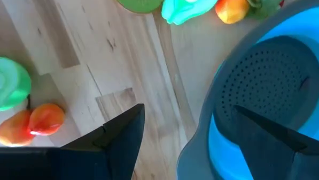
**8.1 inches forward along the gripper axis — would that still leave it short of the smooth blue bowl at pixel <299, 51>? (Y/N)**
N

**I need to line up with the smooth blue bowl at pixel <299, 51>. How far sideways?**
134 millimetres right

